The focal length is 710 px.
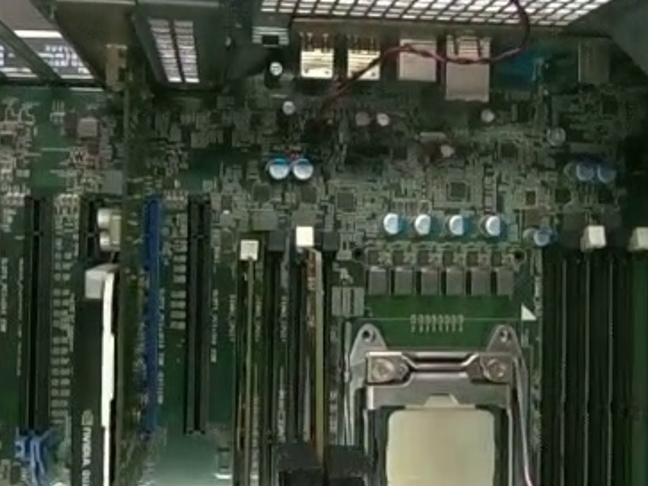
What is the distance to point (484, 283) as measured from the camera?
288 mm

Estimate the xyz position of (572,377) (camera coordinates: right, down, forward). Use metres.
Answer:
(0.101, 0.055, 0.299)

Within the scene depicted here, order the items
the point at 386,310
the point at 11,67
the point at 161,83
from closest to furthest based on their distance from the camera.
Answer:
the point at 11,67
the point at 161,83
the point at 386,310

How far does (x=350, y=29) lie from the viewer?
0.256 metres

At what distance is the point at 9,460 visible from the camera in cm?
26.7

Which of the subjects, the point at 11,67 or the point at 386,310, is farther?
the point at 386,310

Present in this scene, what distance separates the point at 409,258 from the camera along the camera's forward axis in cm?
28.9

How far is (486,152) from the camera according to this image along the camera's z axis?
293mm

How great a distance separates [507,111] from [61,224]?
185mm

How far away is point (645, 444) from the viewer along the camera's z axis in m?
0.305

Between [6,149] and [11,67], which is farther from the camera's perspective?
[6,149]

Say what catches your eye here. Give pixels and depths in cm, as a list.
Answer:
- card (90,465): 20.5 cm
- socket (440,454): 28.5 cm

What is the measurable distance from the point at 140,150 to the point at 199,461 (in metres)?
0.127

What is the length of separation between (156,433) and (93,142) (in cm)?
11.6

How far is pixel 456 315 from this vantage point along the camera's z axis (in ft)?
0.960

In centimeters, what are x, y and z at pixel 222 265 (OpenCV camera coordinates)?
(-4.0, 0.9, 27.7)

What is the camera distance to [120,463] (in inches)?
8.08

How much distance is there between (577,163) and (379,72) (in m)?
0.094
